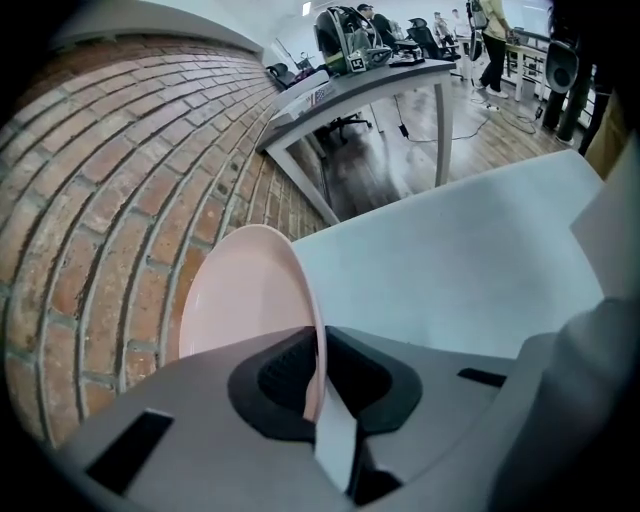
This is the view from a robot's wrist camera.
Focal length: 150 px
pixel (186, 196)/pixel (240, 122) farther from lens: pixel (240, 122)
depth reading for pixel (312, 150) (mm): 1359
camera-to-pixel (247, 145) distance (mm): 472
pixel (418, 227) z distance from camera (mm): 110
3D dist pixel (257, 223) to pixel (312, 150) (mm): 1343
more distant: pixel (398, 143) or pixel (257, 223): pixel (398, 143)
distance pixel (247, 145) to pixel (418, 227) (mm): 638
